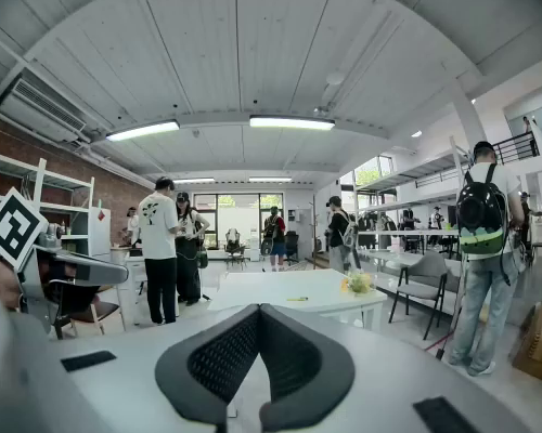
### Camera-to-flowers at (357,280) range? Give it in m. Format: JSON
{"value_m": 0.70}

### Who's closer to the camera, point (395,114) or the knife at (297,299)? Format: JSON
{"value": "knife at (297,299)"}

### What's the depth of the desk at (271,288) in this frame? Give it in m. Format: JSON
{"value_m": 0.84}

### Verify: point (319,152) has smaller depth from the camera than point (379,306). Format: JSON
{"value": false}

